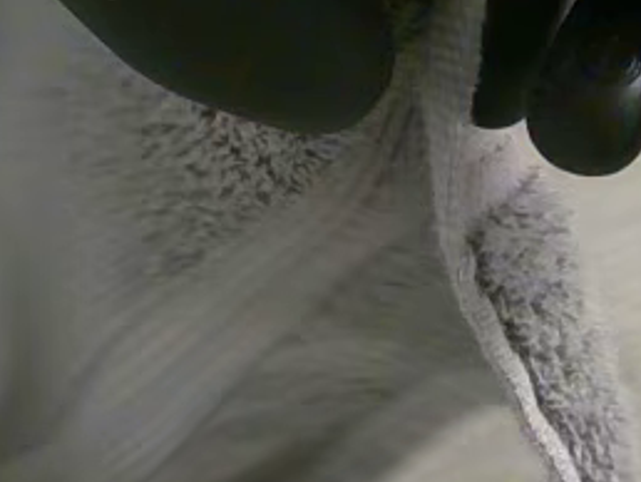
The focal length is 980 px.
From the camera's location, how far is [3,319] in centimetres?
56.1

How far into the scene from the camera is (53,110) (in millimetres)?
584

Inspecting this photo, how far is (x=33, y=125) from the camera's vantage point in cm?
58.3

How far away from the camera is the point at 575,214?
0.565 m

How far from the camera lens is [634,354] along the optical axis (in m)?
0.553

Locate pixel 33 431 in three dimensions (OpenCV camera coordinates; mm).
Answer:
(-151, 101, 550)

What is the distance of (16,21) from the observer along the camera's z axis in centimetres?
59.5

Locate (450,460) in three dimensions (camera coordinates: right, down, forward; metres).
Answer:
(0.073, 0.122, 0.544)

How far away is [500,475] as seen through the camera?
0.543m

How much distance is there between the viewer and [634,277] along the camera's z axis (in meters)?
0.560

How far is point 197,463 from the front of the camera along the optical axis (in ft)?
1.786
